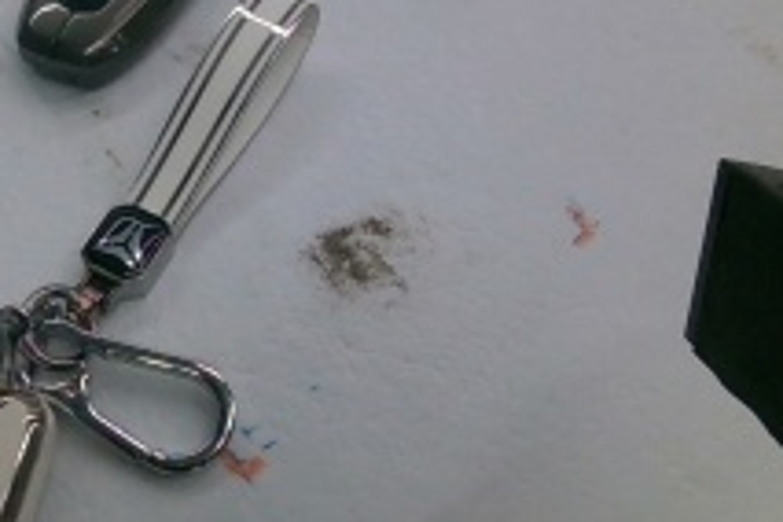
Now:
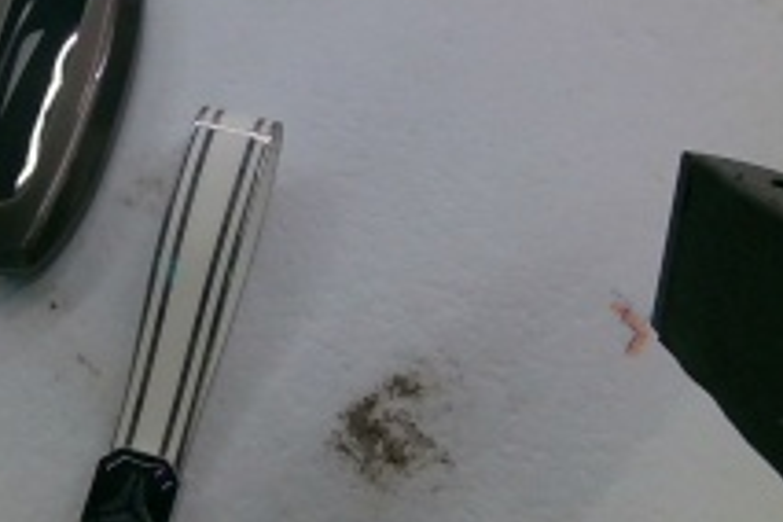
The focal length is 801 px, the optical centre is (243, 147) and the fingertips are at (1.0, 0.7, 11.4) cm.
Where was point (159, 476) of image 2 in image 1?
[155, 229]
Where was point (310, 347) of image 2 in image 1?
[304, 183]
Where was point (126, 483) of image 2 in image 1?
[127, 227]
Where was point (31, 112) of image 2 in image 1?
out of view
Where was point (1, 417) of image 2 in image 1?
[30, 179]
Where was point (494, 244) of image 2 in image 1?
[475, 147]
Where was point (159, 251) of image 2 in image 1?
[190, 84]
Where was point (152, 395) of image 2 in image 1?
[164, 173]
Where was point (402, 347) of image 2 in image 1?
[382, 199]
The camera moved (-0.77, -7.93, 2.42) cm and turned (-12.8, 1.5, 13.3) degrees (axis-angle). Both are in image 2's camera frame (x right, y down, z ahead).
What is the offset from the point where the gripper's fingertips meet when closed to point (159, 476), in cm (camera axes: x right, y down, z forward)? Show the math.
Same point in image 1: (155, 229)
Lens distortion: small
Corrected for the turn = (155, 229) rotated by (12.8, -1.5, -13.3) degrees = (134, 72)
Disparity in y = 72 - 476 = -404 px
Pixels from centre = 72 - 147 = -75 px
Depth = (focal length · move down - pixels from centre · move ahead) / disparity = (801 · (-7.93) - (-75) · 2.42) / (-404) = (-6351.93 - (-181.5)) / (-404) = -6170.43 / (-404) = 15.3 cm
Right of the camera = (x - centre x) · depth / focal length = (159 - 243) · 15.3 / 801 = -1.6 cm
Down from the camera = (y - centre y) · depth / focal length = (476 - 147) · 15.3 / 801 = 6.3 cm
Offset = (right, down, depth) - fingertips = (-1.6, 6.3, 15.3) - (1.0, 0.7, 11.4) = (-2.6, 5.6, 3.9) cm
Between the fingers? no
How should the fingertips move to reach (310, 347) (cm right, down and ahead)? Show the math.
Same point in image 1: (304, 183)
Lens distortion: small
Corrected for the turn = (304, 183) rotated by (12.8, -1.5, -13.3) degrees = (270, -9)
Disparity in y = -9 - 347 = -356 px
Pixels from centre = -9 - 147 = -156 px
Depth = (focal length · move down - pixels from centre · move ahead) / disparity = (801 · (-7.93) - (-156) · 2.42) / (-356) = (-6351.93 - (-377.52)) / (-356) = -5974.41 / (-356) = 16.8 cm
Right of the camera = (x - centre x) · depth / focal length = (310 - 243) · 16.8 / 801 = 1.4 cm
Down from the camera = (y - centre y) · depth / focal length = (347 - 147) · 16.8 / 801 = 4.2 cm
Offset = (right, down, depth) - fingertips = (1.4, 4.2, 16.8) - (1.0, 0.7, 11.4) = (0.4, 3.5, 5.4) cm
Between the fingers? no
